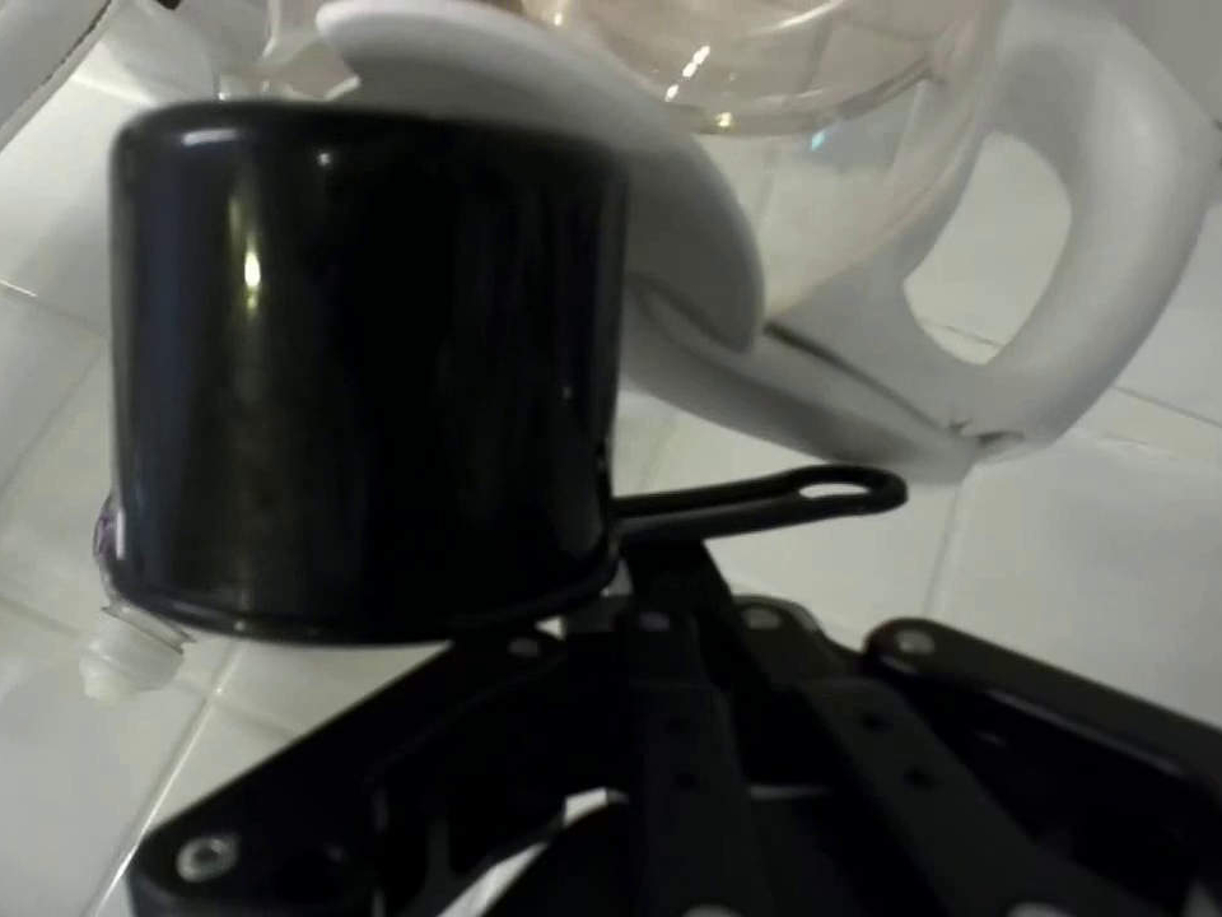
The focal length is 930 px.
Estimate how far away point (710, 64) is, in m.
0.260
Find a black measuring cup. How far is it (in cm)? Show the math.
Position in the image: (367, 382)
Edges: (498, 627), (514, 128)
Apparent span = √((514 - 498)² + (627 - 128)²) = 499 px
Actual span ≈ 6.2 cm
Distance from the camera = focal length · actual span / apparent span = 930 · 6.2 / 499 = 11.6 cm
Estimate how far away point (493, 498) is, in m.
0.119
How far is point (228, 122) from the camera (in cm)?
10.6
